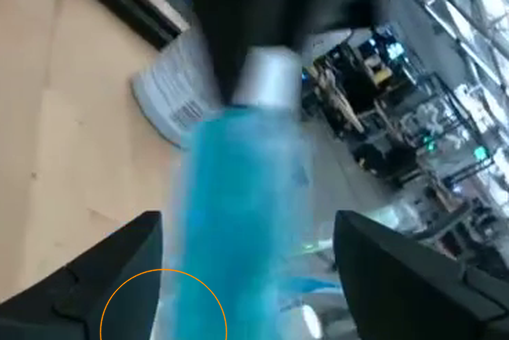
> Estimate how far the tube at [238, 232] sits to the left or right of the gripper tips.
0.1 centimetres to the left.
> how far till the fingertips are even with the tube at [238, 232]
About 1.8 centimetres.
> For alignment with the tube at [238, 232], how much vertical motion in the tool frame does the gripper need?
Roughly 1.2 centimetres down.
